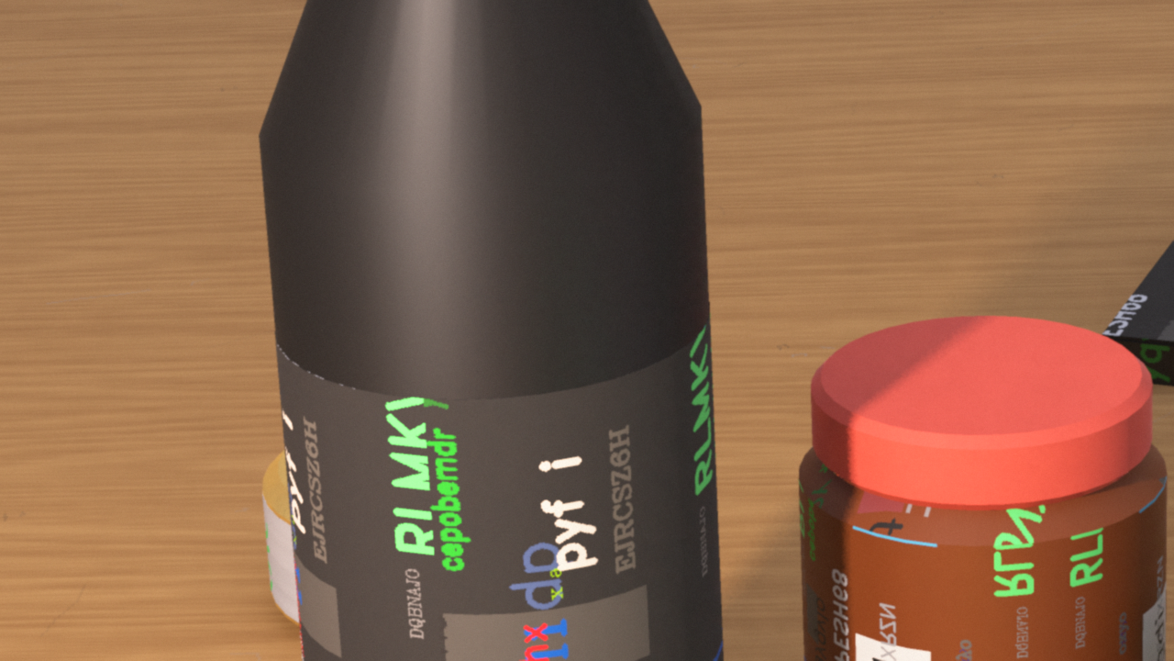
Question: Tell me the distance between the camera and pixel x=1038, y=424.
[1] 39.2 cm [2] 120.1 cm [3] 68.6 cm [4] 22.4 cm
Answer: [3]

Question: Is it the case that pixel x=932, y=310 is closer to the camera than the jar located at x=983, y=498?
[1] No [2] Yes
Answer: [1]

Question: Pixel x=384, y=413 is how far from the camera?
[1] 62.4 cm [2] 28.6 cm
Answer: [1]

